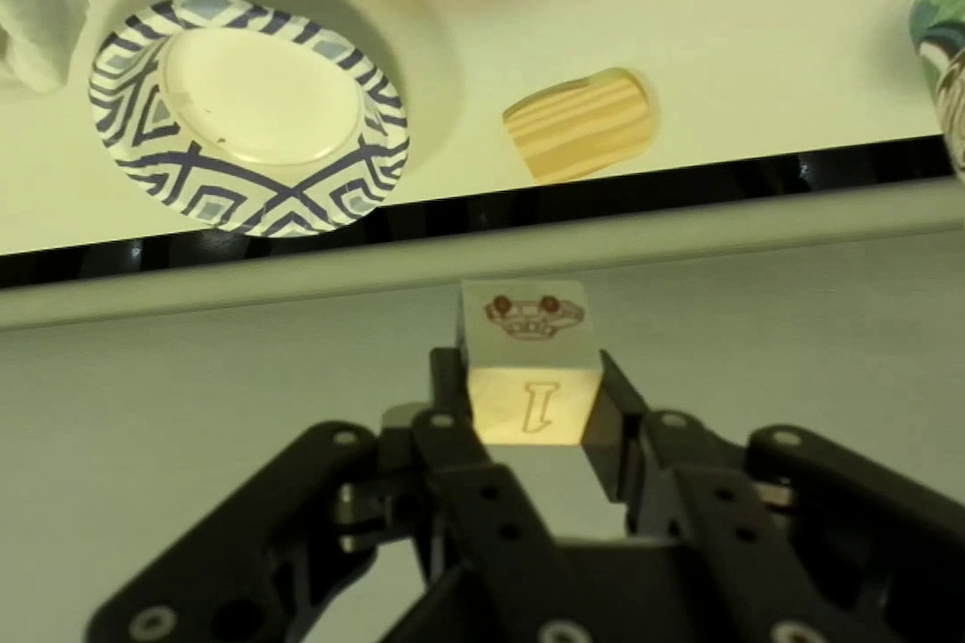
Operator: How far back from the lens is the square block at (533,406)?
[A] 27.9 cm
[B] 15.4 cm
[C] 4.7 cm
[D] 8.5 cm
Robot: [B]
Operator: How far back from the lens is the wooden mat at (581,127)?
[A] 8.1 cm
[B] 16.6 cm
[C] 70.8 cm
[D] 34.3 cm
Robot: [D]
Operator: What's the wooden mat at (581,127)'s width?
[A] 7.1 cm
[B] 13.1 cm
[C] 2.1 cm
[D] 3.9 cm
Robot: [A]
Operator: Roughly how far is the wooden mat at (581,127) from the square block at (533,406) in the actual scene?
[A] 23.5 cm
[B] 42.2 cm
Robot: [A]
